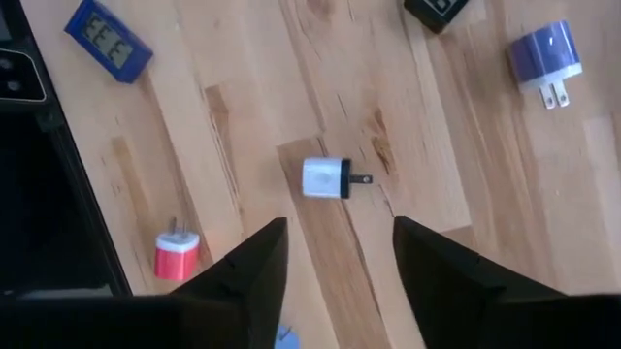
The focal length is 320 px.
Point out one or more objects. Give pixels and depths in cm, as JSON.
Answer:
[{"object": "white plug", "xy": [327, 179], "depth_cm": 22.5}]

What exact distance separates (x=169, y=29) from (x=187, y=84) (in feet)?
0.154

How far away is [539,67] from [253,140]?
20.7 cm

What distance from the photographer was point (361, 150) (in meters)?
0.249

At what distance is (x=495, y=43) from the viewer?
22.2cm

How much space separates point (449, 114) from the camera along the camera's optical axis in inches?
9.23

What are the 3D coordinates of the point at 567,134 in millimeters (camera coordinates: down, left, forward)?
(-29, -180, 223)

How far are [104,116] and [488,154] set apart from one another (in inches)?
12.77

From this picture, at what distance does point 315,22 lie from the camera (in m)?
0.239

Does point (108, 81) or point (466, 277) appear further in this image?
point (108, 81)

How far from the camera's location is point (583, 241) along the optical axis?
0.232m

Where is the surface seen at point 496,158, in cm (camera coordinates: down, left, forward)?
(-1.2, -13.4, 23.4)

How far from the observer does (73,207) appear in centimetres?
30.2

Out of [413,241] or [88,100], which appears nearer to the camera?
[413,241]

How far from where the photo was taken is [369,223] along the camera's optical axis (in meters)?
0.256

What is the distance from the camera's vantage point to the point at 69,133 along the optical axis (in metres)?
0.288

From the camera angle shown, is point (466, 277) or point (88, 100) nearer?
point (466, 277)

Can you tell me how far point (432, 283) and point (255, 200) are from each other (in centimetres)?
20.8
